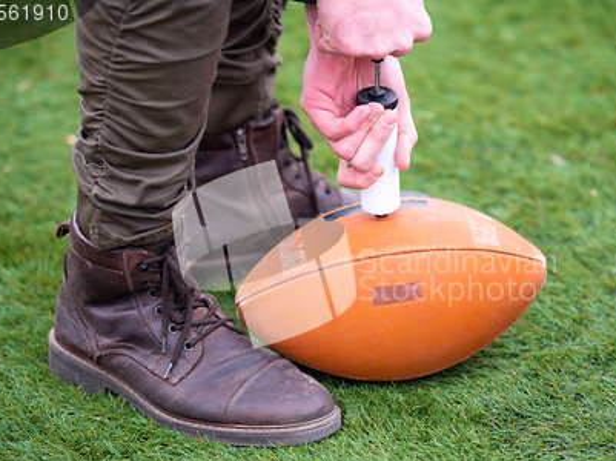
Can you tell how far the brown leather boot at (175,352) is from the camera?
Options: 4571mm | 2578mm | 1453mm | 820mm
820mm
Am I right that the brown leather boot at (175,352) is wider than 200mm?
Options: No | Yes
No
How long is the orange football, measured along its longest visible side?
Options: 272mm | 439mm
272mm
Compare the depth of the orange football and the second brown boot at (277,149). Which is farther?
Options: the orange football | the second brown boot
the second brown boot
